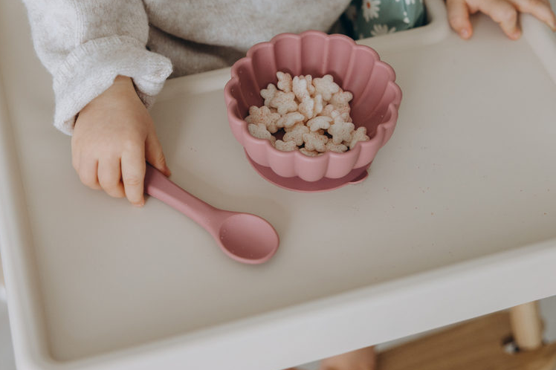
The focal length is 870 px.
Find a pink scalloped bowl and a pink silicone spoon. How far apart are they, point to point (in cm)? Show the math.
Pink scalloped bowl: at (315, 63), depth ≈ 61.9 cm
Pink silicone spoon: at (217, 221), depth ≈ 55.2 cm
Gap across the image ≈ 12.2 cm
Depth gap = 61.9 - 55.2 = 6.7 cm
Straight-line distance = sqrt(gap across the image^2 + depth gap^2) = sqrt(12.2^2 + 6.7^2) = 13.9 cm
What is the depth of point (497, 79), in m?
0.649
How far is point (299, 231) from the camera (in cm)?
55.8
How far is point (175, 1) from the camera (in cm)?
68.3
